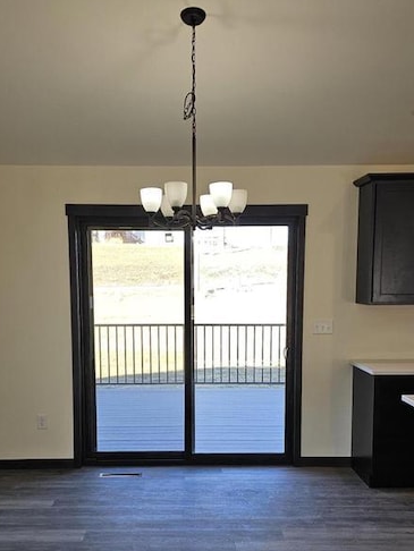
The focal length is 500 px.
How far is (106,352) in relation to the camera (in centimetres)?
522

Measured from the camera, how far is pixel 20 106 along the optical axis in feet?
11.5

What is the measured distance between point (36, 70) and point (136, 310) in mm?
1928

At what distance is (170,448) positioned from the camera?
4252 mm

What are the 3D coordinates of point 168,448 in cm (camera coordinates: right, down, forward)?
(-34, 154, 426)

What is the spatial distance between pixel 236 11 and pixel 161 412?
360cm

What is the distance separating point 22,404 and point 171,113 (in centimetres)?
260

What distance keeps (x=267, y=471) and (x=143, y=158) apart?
2.75 metres

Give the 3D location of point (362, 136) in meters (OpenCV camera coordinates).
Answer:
(1.15, -1.00, 3.91)

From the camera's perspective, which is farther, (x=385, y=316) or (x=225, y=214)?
(x=385, y=316)

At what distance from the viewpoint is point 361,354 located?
4.23 metres

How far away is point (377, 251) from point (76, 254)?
2391 mm

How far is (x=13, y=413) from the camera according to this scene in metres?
4.10

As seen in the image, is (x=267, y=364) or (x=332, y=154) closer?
(x=332, y=154)

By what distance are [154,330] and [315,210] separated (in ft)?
6.52

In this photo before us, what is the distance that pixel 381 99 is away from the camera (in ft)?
11.5

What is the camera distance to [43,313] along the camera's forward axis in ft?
13.6

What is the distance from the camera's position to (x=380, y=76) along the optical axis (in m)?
3.30

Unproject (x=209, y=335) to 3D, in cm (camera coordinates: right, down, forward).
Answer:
(2, 66, 538)

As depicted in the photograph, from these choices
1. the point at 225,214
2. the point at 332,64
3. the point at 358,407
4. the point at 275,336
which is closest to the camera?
the point at 225,214

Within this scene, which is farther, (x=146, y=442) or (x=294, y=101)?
(x=146, y=442)

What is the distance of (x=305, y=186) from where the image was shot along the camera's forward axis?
4.26 m

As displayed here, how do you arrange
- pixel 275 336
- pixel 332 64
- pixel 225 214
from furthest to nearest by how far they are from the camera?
pixel 275 336 > pixel 332 64 > pixel 225 214
